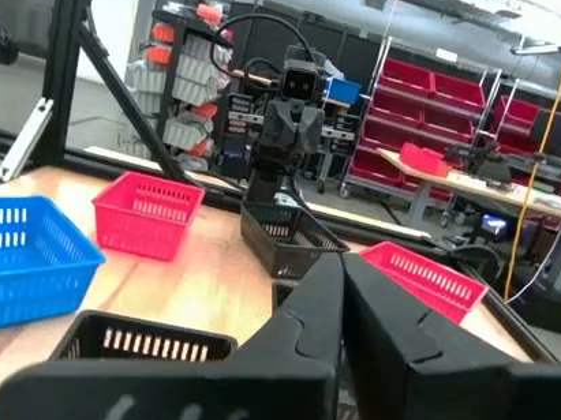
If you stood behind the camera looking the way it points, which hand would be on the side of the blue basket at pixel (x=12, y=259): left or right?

Left.

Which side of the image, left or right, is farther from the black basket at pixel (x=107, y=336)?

Right.

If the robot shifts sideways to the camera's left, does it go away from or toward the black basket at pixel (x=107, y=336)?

Toward.

